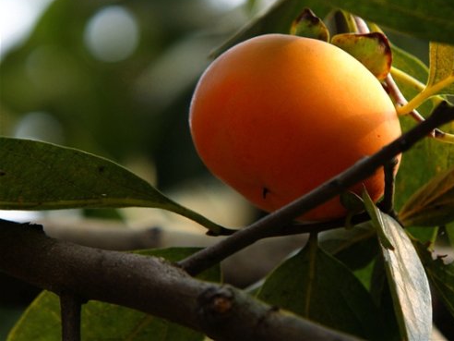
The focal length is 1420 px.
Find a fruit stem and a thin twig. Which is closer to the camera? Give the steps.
Fruit stem: at (400, 97), depth ≈ 47.9 cm
Thin twig: at (388, 187), depth ≈ 41.9 cm
Comparison: 41.9 < 47.9
Closer to the camera: thin twig
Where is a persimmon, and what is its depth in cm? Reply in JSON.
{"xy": [290, 119], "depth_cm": 41.9}
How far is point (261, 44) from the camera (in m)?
0.43
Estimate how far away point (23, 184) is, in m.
0.43
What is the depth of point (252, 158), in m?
0.42
